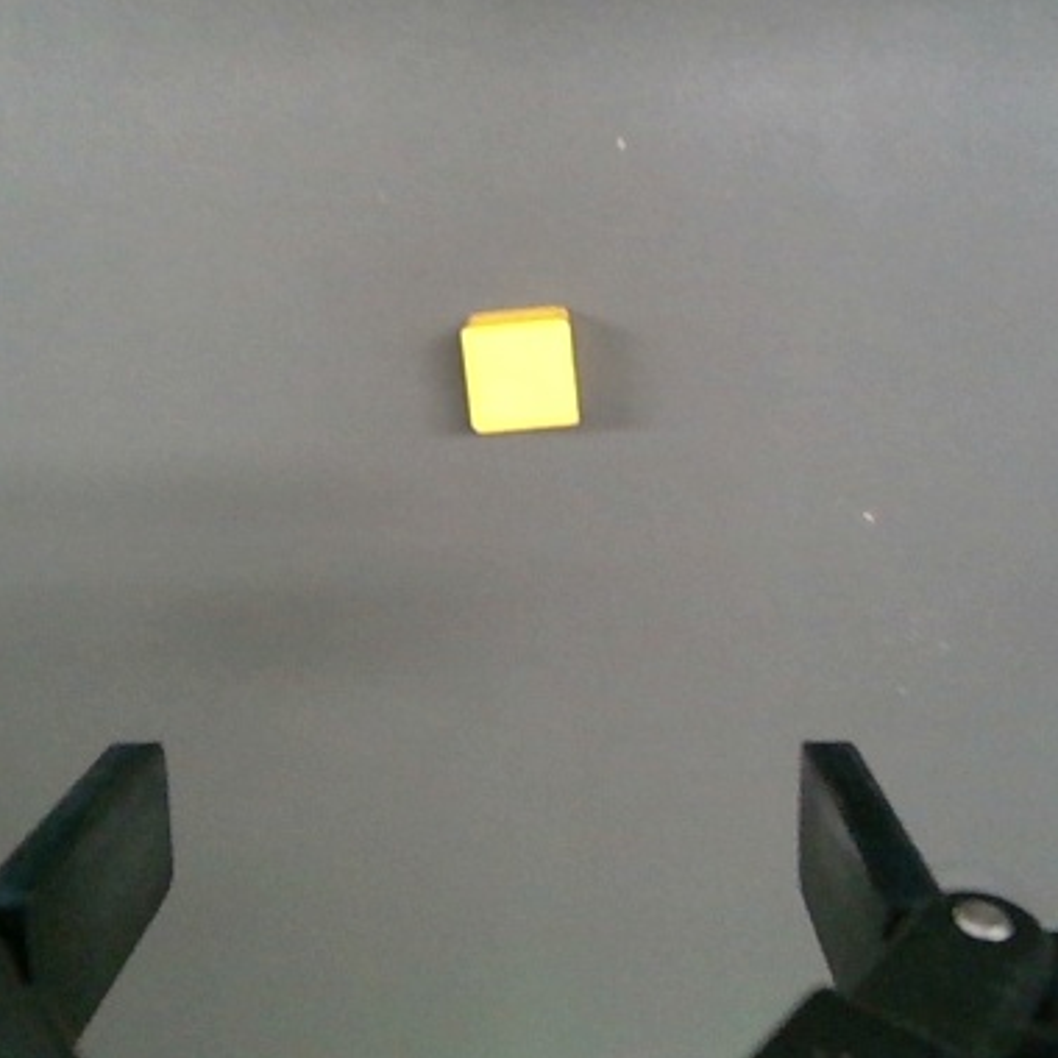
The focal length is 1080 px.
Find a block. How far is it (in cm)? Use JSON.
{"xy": [516, 352], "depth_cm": 50.4}
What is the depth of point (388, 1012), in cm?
63.8
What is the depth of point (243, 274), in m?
0.55
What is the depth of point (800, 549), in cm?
57.6
